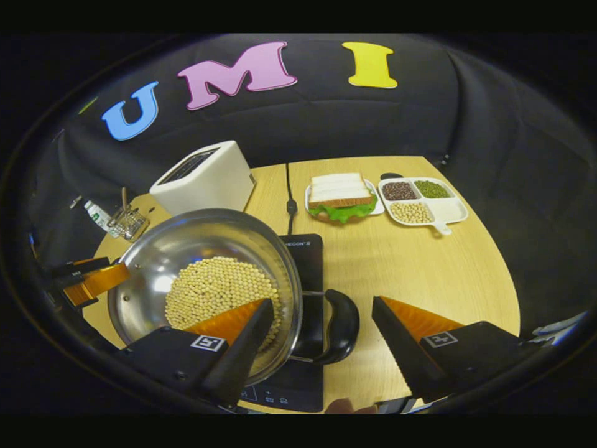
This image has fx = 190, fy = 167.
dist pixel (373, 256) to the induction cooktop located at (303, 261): 99 mm
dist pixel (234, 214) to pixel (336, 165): 314 mm
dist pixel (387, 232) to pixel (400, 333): 215 mm
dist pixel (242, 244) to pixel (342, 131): 531 mm
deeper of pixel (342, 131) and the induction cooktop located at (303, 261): pixel (342, 131)
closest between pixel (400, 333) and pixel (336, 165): pixel (400, 333)
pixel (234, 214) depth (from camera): 199 mm
